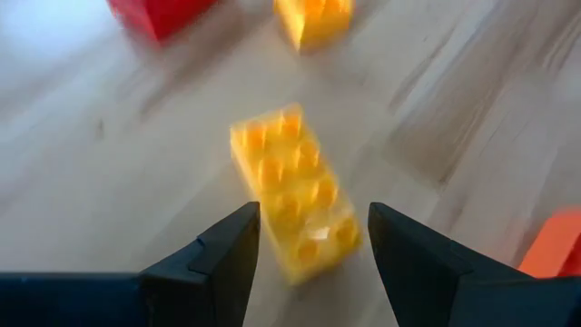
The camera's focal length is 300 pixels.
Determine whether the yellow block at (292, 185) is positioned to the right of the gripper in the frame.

Nope

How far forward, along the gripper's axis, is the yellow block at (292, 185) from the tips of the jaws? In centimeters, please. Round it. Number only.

1

